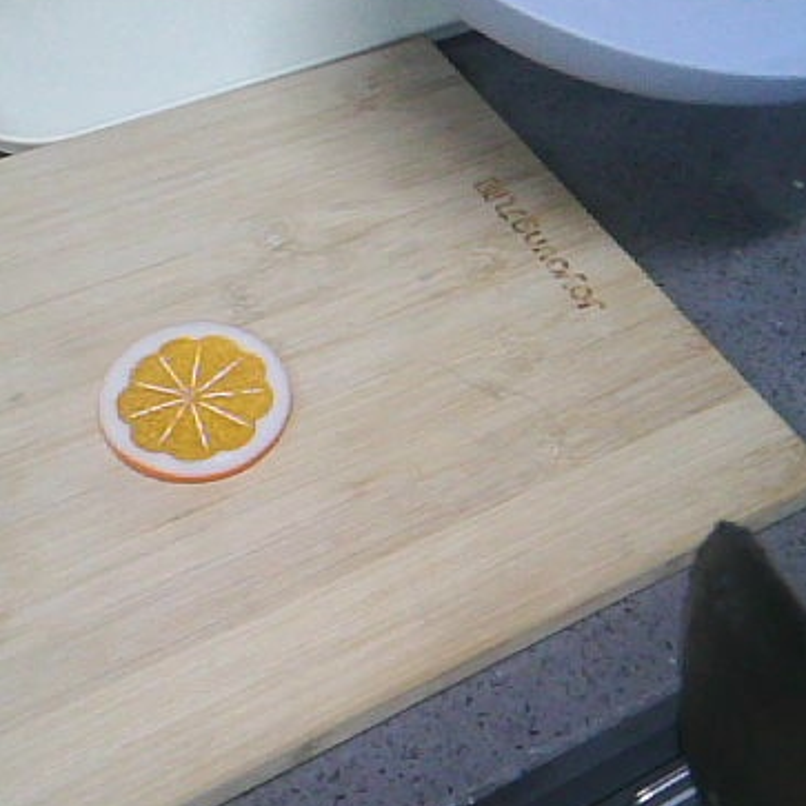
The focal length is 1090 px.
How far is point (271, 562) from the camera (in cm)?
30.0
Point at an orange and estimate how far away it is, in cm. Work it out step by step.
Location: (192, 407)
Edges: (98, 401), (289, 401)
Apparent span = 289 - 98 = 191 px
True span ~ 5.7 cm
Depth = focal length * true span / apparent span = 1090 * 5.7 / 191 = 32.5 cm
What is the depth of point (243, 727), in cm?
27.3
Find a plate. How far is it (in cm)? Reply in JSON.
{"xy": [736, 18], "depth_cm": 36.3}
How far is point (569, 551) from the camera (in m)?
0.305
